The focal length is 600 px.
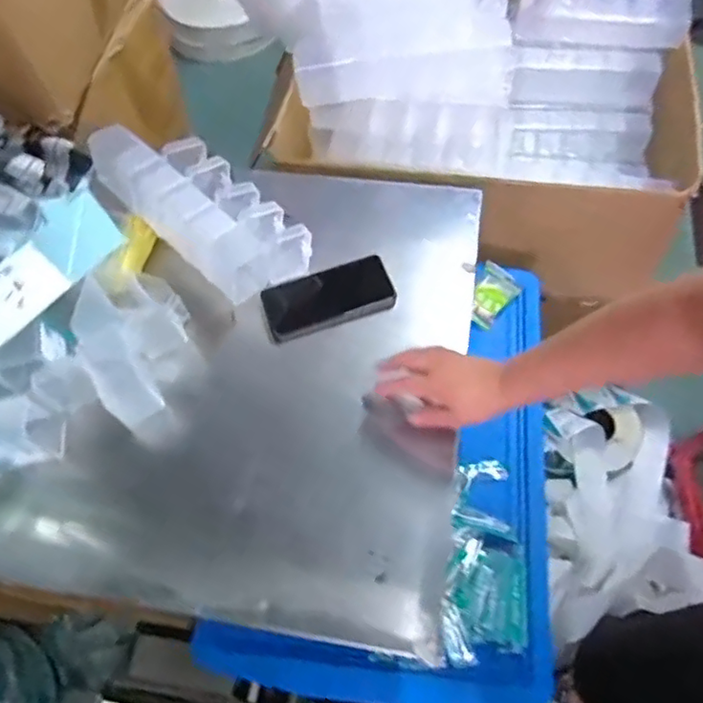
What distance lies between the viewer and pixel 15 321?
0.700 meters

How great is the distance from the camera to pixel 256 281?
76.4cm

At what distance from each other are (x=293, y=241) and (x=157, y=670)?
65.4cm

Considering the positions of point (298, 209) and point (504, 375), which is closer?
point (504, 375)

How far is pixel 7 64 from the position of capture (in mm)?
926

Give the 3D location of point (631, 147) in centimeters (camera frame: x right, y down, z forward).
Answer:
(51.6, -37.5, 110.4)

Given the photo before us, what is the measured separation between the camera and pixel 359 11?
93.3cm

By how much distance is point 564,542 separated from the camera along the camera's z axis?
1.124 meters

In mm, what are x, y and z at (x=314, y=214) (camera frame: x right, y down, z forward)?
(-50, -185, 813)

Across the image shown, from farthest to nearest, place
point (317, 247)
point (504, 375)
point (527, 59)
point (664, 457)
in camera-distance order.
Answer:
point (664, 457)
point (527, 59)
point (317, 247)
point (504, 375)

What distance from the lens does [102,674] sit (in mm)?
1024

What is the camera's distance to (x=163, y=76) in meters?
1.282

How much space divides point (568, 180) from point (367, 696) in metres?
0.800

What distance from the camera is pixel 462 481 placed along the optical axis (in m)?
0.835

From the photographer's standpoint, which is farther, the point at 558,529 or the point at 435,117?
the point at 558,529

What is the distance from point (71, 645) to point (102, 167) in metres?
0.898

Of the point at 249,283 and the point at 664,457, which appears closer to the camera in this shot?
the point at 249,283

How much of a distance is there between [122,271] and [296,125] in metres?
0.395

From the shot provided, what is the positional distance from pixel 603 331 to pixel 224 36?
1841 millimetres

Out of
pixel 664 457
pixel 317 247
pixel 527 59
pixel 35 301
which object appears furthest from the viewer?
pixel 664 457

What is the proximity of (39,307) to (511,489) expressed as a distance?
642 millimetres

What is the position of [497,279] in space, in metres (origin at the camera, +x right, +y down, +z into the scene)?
(0.232, -0.114, 0.951)

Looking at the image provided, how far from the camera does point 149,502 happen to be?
0.929m
